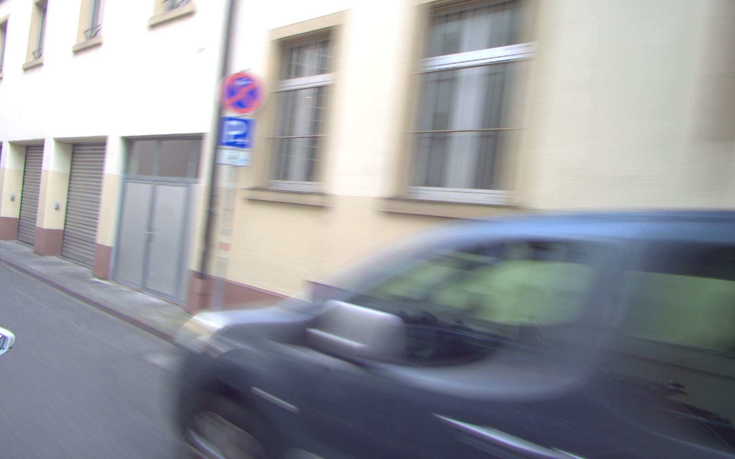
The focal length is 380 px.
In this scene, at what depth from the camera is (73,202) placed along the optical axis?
9.76 meters

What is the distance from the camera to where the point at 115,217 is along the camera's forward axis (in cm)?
770

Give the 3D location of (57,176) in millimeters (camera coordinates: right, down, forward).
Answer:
(-7903, -1532, 9574)

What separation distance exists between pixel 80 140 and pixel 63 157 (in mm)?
1291

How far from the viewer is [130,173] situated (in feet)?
25.9

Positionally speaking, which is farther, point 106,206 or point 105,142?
point 105,142

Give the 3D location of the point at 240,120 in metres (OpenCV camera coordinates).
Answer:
(-1.77, -1.58, 5.20)

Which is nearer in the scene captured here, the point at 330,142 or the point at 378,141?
the point at 378,141

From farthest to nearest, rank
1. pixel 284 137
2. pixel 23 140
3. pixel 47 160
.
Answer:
pixel 23 140
pixel 47 160
pixel 284 137

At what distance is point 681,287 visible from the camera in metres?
1.11

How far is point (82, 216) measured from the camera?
937 centimetres

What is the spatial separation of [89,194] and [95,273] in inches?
96.7

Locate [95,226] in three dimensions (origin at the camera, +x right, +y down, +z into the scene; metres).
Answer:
(-6.40, -0.30, 8.83)

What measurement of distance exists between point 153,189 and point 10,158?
26.4 feet

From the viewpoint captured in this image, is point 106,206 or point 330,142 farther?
point 106,206

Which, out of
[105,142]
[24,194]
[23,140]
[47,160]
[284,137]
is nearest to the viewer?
[284,137]

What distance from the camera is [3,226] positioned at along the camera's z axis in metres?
11.3

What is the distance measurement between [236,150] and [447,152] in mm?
2912

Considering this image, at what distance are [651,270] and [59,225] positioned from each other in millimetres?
12290

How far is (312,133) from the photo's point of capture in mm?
4889

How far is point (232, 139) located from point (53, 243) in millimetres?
7738

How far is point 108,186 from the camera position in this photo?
25.3 ft

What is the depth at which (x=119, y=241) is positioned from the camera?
7688 mm
